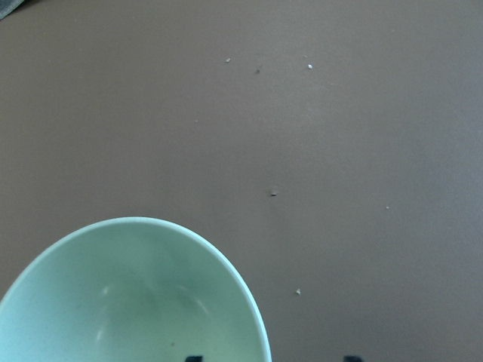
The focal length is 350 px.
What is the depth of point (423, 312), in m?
0.180
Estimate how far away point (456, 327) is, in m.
0.175
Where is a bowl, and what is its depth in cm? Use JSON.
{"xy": [113, 302], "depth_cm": 20.2}
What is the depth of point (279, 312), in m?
0.193
